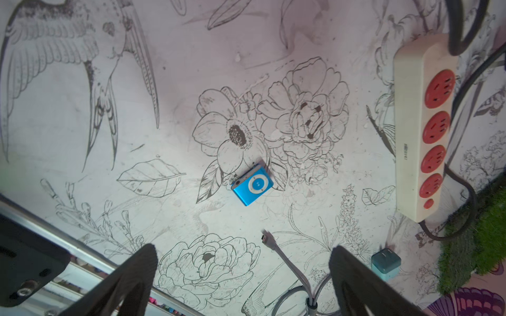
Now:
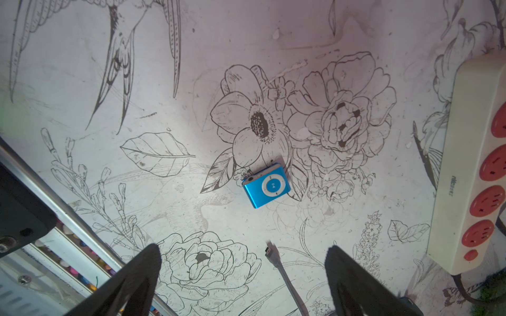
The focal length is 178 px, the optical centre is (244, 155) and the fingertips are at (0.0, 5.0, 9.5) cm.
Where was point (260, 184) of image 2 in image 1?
[247, 185]
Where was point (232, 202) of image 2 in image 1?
[225, 205]
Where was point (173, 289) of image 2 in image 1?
[187, 289]
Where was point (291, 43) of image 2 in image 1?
[252, 62]
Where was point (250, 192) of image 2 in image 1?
[239, 193]
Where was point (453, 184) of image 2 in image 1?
[406, 150]
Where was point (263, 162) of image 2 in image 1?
[246, 165]
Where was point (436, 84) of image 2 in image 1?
[379, 71]
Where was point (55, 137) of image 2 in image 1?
[55, 184]
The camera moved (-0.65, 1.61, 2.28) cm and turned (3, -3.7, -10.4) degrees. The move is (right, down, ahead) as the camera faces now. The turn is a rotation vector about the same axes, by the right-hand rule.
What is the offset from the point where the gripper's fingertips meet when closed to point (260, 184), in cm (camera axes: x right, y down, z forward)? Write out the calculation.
Match in image 1: (247, 185)
Lens distortion: small
Corrected for the turn = (247, 185) rotated by (-3, 3.7, 10.4) degrees = (252, 196)
Shift in y = 196 - 184 = 12 px
Pixels from centre = 196 - 155 = 41 px
Depth = (focal length * move down - pixels from centre * move ahead) / shift = (178 * 1.61 - 41 * 2.28) / 12 = (286.58 - 93.48) / 12 = 193.1 / 12 = 16.1 cm
Right of the camera = (x - centre x) * depth / focal length = (260 - 244) * 16.1 / 178 = 1.4 cm
Down from the camera = (y - centre y) * depth / focal length = (184 - 155) * 16.1 / 178 = 2.6 cm
Offset = (right, down, depth) - fingertips = (1.4, 2.6, 16.1) - (0.0, 5.0, 9.5) = (1.4, -2.4, 6.6) cm
Is that point where the fingertips would close? no
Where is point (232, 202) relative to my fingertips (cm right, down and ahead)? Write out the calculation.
Match in image 1: (225, 205)
Lens distortion: small, but non-square pixels can throw off triangulation
Depth by eye ~ 18.1 cm
Right of the camera ~ -1.3 cm
Down from the camera ~ 4.6 cm
Offset = (right, down, depth) - fingertips = (-1.3, 4.6, 18.1) - (0.0, 5.0, 9.5) = (-1.3, -0.4, 8.6) cm
Is that point where the fingertips would close? no
